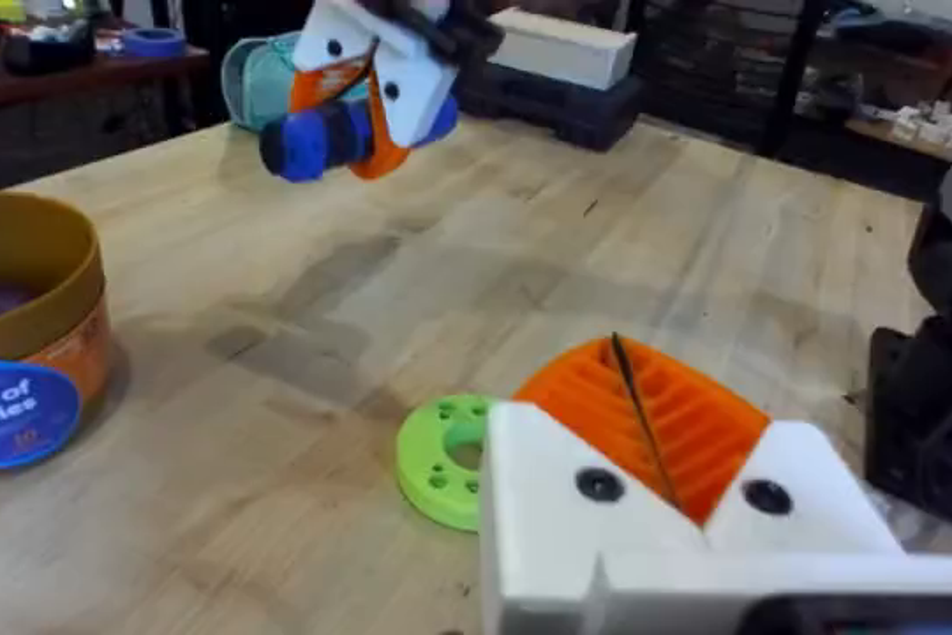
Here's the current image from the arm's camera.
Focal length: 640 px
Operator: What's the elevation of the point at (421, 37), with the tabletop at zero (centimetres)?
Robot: Approx. 20.1 cm
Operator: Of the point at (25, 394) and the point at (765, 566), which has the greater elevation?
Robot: The point at (765, 566)
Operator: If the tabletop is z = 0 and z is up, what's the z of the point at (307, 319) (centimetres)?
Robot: Approx. 0.0 cm
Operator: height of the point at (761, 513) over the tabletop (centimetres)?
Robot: Approx. 21.5 cm
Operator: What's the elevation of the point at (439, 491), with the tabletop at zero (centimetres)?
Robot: Approx. 1.8 cm
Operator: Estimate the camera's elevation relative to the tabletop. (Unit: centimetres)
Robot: Approx. 28.3 cm
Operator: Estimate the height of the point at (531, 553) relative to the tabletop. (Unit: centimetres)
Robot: Approx. 21.4 cm
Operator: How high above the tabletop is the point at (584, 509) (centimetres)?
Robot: Approx. 21.4 cm
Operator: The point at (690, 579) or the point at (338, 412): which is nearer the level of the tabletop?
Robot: The point at (338, 412)
